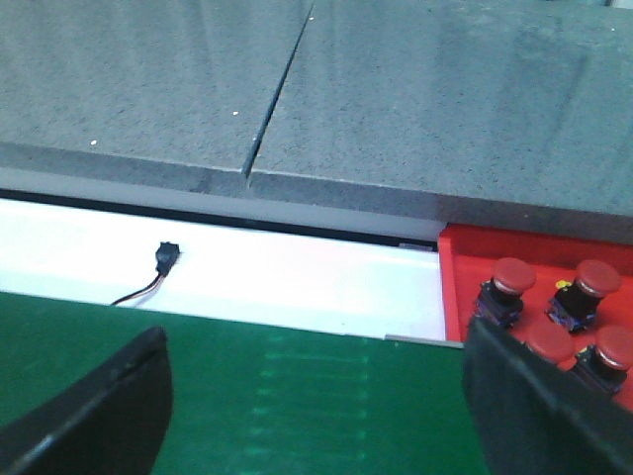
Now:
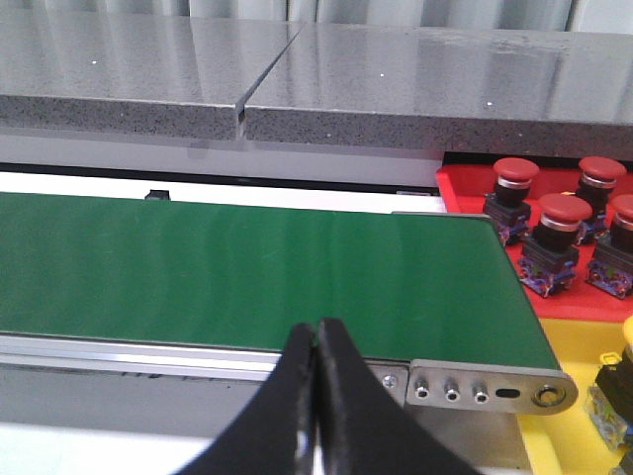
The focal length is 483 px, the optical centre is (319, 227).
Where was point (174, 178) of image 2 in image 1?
[181, 216]
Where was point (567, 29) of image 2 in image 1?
[607, 4]
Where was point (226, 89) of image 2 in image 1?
[233, 137]
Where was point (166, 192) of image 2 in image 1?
[176, 247]
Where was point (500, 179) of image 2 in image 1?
[496, 281]
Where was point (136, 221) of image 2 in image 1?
hidden
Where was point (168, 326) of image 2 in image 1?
out of view
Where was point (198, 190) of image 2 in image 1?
[206, 237]
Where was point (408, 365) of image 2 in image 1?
out of view
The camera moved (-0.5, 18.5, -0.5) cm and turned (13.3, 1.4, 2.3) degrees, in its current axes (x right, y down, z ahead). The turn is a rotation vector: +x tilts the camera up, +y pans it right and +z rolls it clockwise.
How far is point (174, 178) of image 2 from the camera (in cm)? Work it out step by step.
Match in image 1: (181, 216)
Lens distortion: small
Corrected for the turn = (181, 216) rotated by (-13.3, -1.4, -2.3) degrees = (167, 336)
Disparity in y = 336 - 178 = 158 px
Pixels from centre = 336 - 227 = 109 px
Depth = (focal length · move down - pixels from centre · move ahead) / disparity = (483 · 18.5 - 109 · (-0.5)) / 158 = (8935.5 - (-54.5)) / 158 = 8990 / 158 = 56.9 cm
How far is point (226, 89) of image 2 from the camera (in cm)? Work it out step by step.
Match in image 1: (233, 137)
Lens distortion: small
Corrected for the turn = (233, 137) rotated by (-13.3, -1.4, -2.3) degrees = (221, 254)
Disparity in y = 254 - 89 = 165 px
Pixels from centre = 254 - 227 = 27 px
Depth = (focal length · move down - pixels from centre · move ahead) / disparity = (483 · 18.5 - 27 · (-0.5)) / 165 = (8935.5 - (-13.5)) / 165 = 8949 / 165 = 54.2 cm
